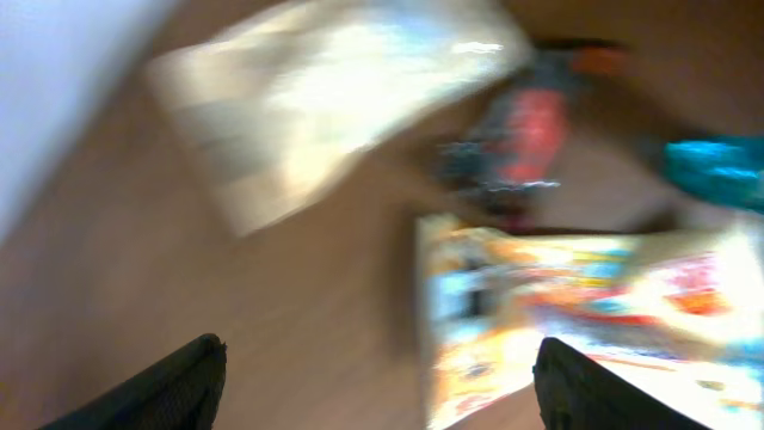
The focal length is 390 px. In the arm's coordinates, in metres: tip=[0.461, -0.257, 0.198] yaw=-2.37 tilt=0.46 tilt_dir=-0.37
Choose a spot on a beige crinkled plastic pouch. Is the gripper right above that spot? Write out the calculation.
Beige crinkled plastic pouch: at (319, 77)
Going straight down, the gripper lands at: (433, 256)
Error right in the picture ≈ -0.080 m
Error up in the picture ≈ 0.131 m
Picture right, in the arm's axes = (cos(yaw), sin(yaw)) = (cos(-2.37), sin(-2.37)) = (-0.717, -0.697)
Picture up, in the arm's axes = (-sin(yaw), cos(yaw)) = (0.697, -0.717)
Move = error right × picture right + error up × picture up = -0.080 × (-0.717, -0.697) + 0.131 × (0.697, -0.717) = (0.149, -0.038) m
New position = tip + move = (0.461, -0.257) + (0.149, -0.038) = (0.610, -0.295) m
Distance to move = √(0.149² + (-0.038)²) = 0.154 m
Lined up (within 0.02 m)? 0.154 ≥ 0.02, so no
